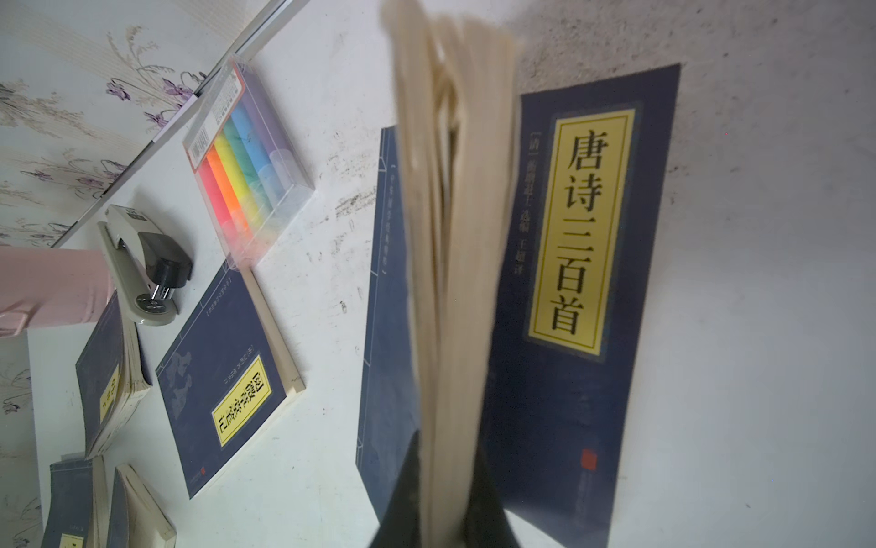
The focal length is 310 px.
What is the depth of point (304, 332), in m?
0.23
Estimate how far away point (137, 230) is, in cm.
30.8
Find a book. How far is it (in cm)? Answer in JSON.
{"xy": [226, 373], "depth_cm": 26.1}
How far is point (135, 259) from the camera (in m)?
0.32
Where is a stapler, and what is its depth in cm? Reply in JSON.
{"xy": [147, 261], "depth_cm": 28.6}
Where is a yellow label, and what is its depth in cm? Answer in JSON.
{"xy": [591, 139], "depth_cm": 12.7}
